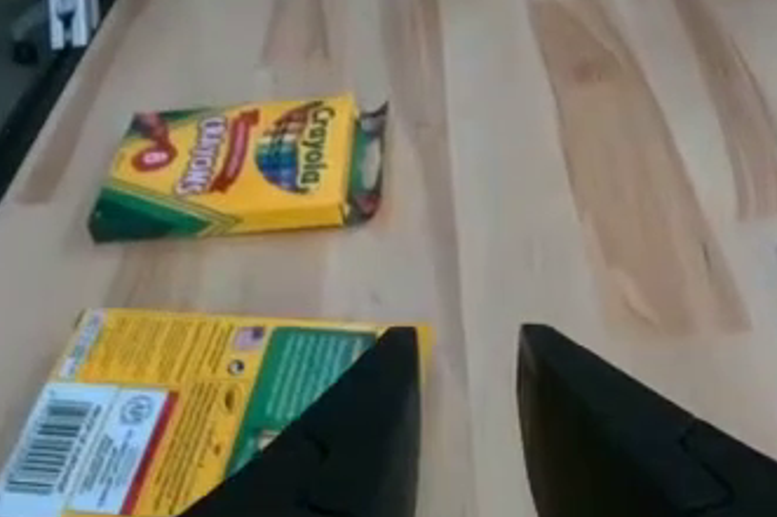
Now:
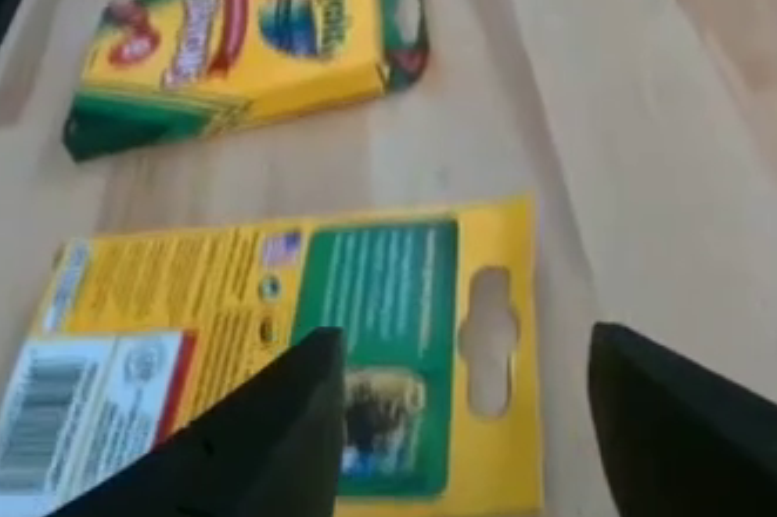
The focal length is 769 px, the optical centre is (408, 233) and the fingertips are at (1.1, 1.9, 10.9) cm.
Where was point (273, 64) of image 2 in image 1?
[262, 190]
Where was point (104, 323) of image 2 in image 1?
[109, 376]
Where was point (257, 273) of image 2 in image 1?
[228, 355]
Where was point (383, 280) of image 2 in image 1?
[319, 373]
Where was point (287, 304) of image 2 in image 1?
[247, 381]
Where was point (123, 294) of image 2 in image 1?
[125, 356]
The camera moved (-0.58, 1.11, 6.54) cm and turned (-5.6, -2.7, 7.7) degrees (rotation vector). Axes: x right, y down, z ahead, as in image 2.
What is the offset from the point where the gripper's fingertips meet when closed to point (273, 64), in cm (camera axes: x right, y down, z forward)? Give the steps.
In image 1: (262, 190)
Lens distortion: small
With the camera's turn undone = (262, 190) rotated by (5.6, 2.7, -7.7) degrees = (289, 132)
Parallax in y = 132 − 64 = 68 px
Pixels from centre = 132 − 233 = -101 px
Depth = (focal length × move down − pixels from centre × move ahead) / parallax = (769 × 1.11 − (-101) × 6.54) / 68 = (853.59 − (-660.54)) / 68 = 1514.13 / 68 = 22.3 cm
Right of the camera = (x − centre x) × depth / focal length = (273 − 408) × 22.3 / 769 = -3.9 cm
Down from the camera = (y − centre y) × depth / focal length = (64 − 233) × 22.3 / 769 = -4.9 cm
Offset = (right, down, depth) − fingertips = (-3.9, -4.9, 22.3) − (1.1, 1.9, 10.9) = (-5.0, -6.8, 11.4) cm
Between the fingers? no
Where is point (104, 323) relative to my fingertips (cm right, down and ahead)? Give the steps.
In image 1: (109, 376)
Lens distortion: small
With the camera's turn undone = (109, 376) rotated by (5.6, 2.7, -7.7) degrees = (170, 333)
Parallax in x = 170 − 104 = 66 px
Pixels from centre = 170 − 408 = -238 px
Depth = (focal length × move right − pixels from centre × move ahead) / parallax = (769 × (-0.58) − (-238) × 6.54) / 66 = (-446.02 − (-1556.52)) / 66 = 1110.5 / 66 = 16.8 cm
Right of the camera = (x − centre x) × depth / focal length = (104 − 408) × 16.8 / 769 = -6.6 cm
Down from the camera = (y − centre y) × depth / focal length = (323 − 233) × 16.8 / 769 = 2.0 cm
Offset = (right, down, depth) − fingertips = (-6.6, 2.0, 16.8) − (1.1, 1.9, 10.9) = (-7.7, 0.1, 5.9) cm
Between the fingers? no
